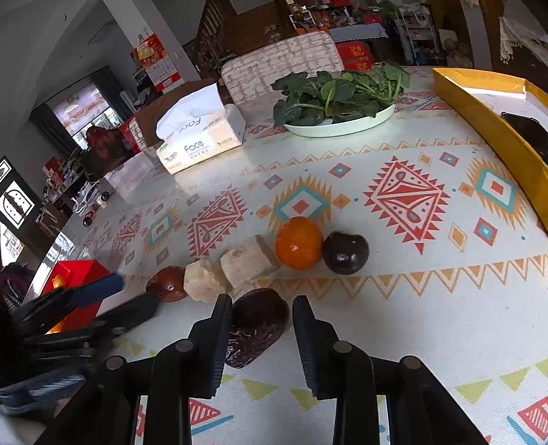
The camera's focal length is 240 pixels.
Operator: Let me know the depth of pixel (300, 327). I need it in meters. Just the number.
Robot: 0.093
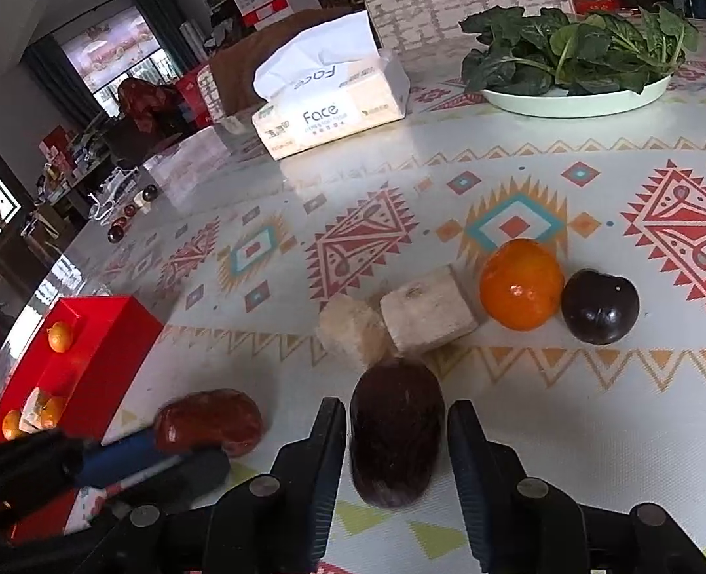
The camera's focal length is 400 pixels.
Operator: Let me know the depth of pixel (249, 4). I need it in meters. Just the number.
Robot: 2.101
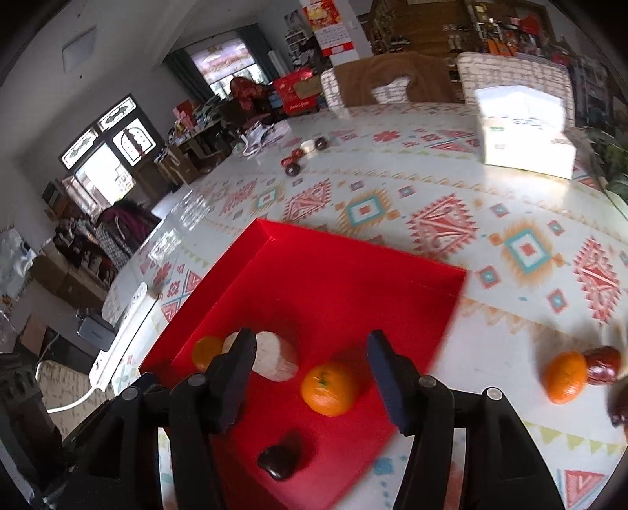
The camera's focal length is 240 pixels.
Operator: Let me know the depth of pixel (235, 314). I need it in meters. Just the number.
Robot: 0.240
